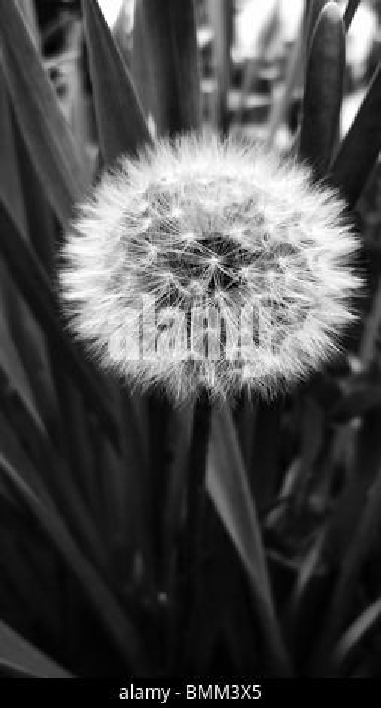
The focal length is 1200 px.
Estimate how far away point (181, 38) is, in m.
0.223
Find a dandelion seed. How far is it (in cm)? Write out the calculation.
Position in the image: (211, 270)
Endpoints: (64, 258), (359, 279)
Span in pixels = √((359 - 64)² + (279 - 258)²) = 296 px
Actual span ≈ 4.8 cm
Distance = focal length × actual span / span in pixels = 1200 × 4.8 / 296 = 19.5 cm
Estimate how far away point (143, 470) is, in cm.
24.6
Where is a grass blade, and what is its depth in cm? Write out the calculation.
Position in the image: (243, 526)
Endpoints: (216, 415), (282, 674)
Span in pixels = √((282 - 216)² + (674 - 415)²) = 267 px
Actual span ≈ 5.0 cm
Distance = focal length × actual span / span in pixels = 1200 × 5.0 / 267 = 22.5 cm
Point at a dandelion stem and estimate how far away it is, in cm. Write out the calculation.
Position in the image: (195, 518)
Endpoints: (182, 666), (204, 395)
Span in pixels = √((204 - 182)² + (666 - 395)²) = 272 px
Actual span ≈ 4.9 cm
Distance = focal length × actual span / span in pixels = 1200 × 4.9 / 272 = 21.6 cm
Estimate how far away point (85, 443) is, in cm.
26.7
